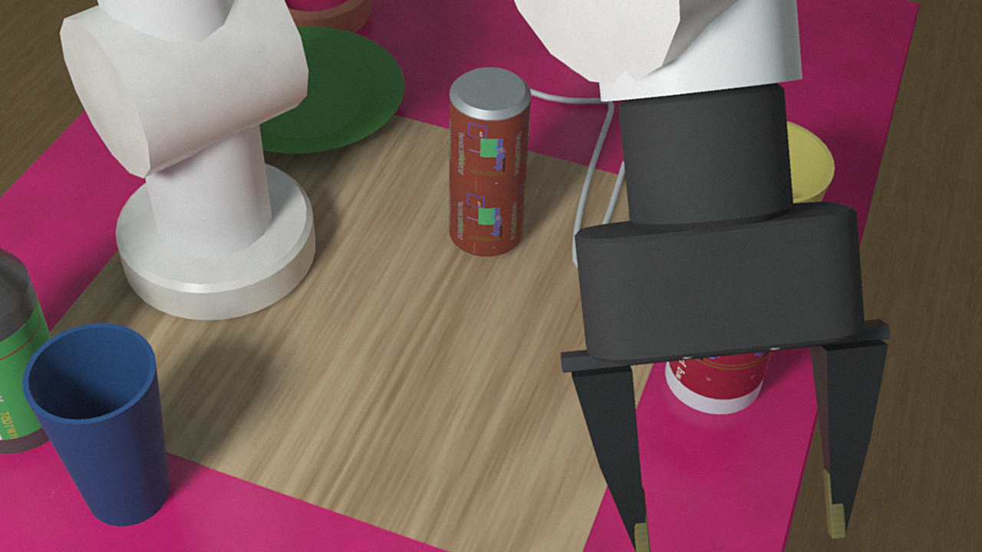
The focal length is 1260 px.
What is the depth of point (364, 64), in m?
1.024
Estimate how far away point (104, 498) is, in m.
0.709
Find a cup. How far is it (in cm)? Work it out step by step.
Pixel: (116, 441)
Edges: (57, 452), (158, 394)
Apparent size = sqrt((158 - 57)^2 + (452 - 394)^2) = 116 px
Actual size ≈ 6.2 cm
Depth = focal length * actual size / apparent size = 1260 * 6.2 / 116 = 67.3 cm
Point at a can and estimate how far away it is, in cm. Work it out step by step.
Pixel: (488, 161)
Edges: (450, 162), (526, 162)
Apparent size = 526 - 450 = 76 px
Actual size ≈ 5.1 cm
Depth = focal length * actual size / apparent size = 1260 * 5.1 / 76 = 84.6 cm
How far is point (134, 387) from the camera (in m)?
0.720
